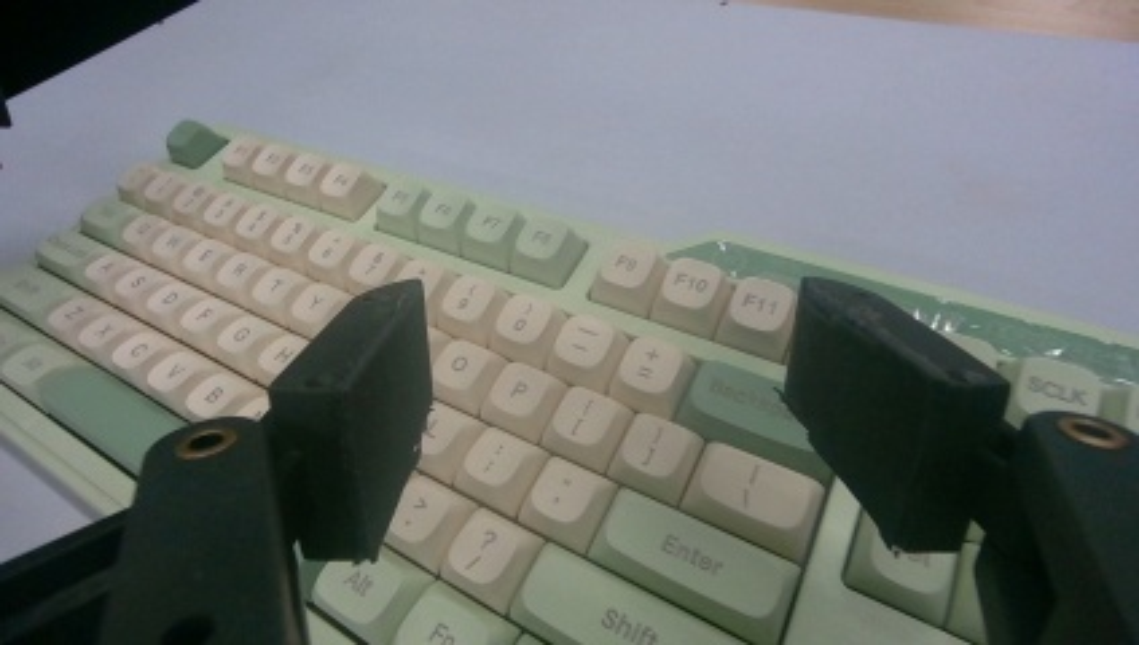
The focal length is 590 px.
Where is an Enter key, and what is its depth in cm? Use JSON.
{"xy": [691, 546], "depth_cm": 12.1}
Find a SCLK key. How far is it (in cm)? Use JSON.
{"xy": [1062, 391], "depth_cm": 12.3}
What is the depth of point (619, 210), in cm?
23.9
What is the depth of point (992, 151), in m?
0.233
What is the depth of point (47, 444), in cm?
17.0
